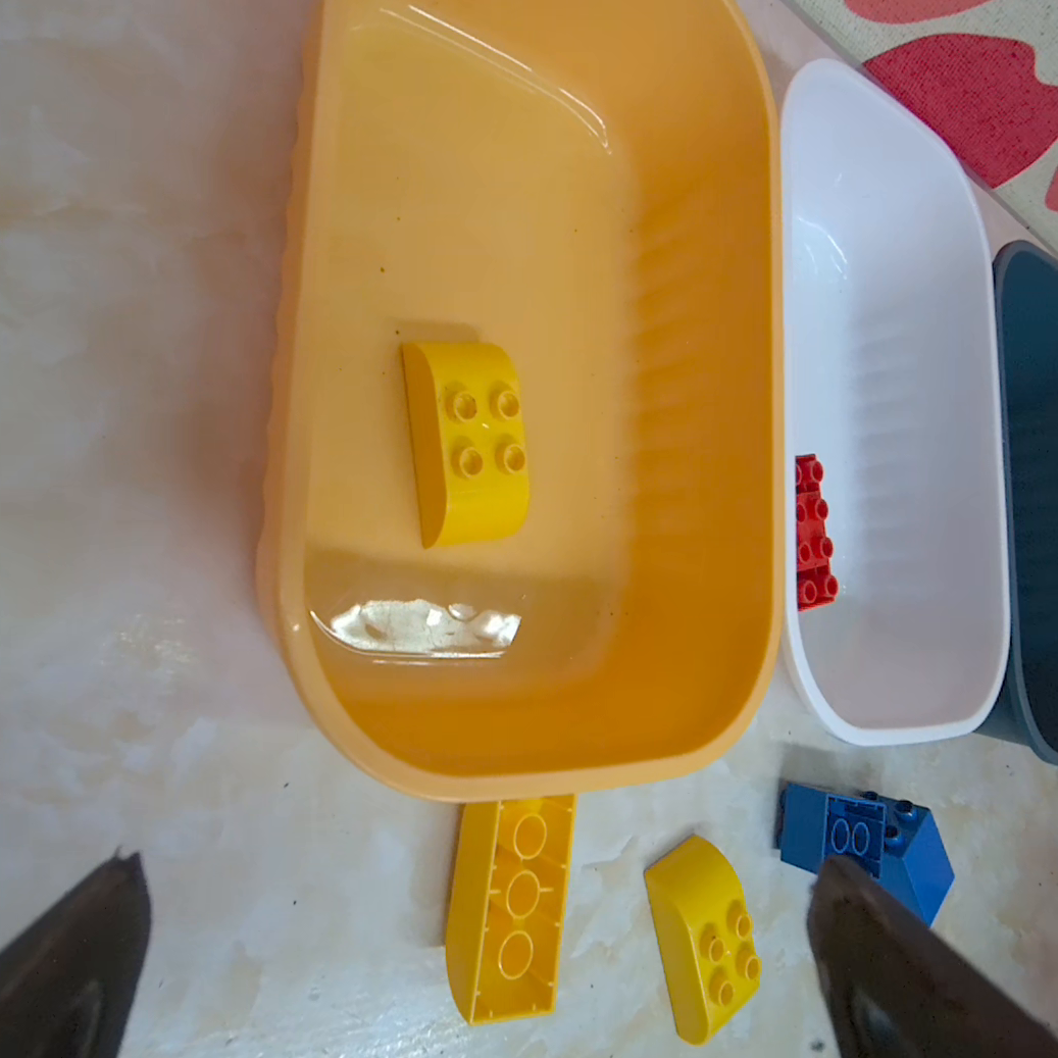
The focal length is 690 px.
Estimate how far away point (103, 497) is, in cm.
18.1
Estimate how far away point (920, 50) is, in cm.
44.1
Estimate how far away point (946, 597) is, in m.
0.32
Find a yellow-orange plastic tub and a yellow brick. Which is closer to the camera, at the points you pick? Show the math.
Yellow-orange plastic tub: pixel (535, 157), depth ≈ 26.2 cm
Yellow brick: pixel (466, 412), depth ≈ 21.3 cm
Comparison: 21.3 < 26.2
Closer: yellow brick
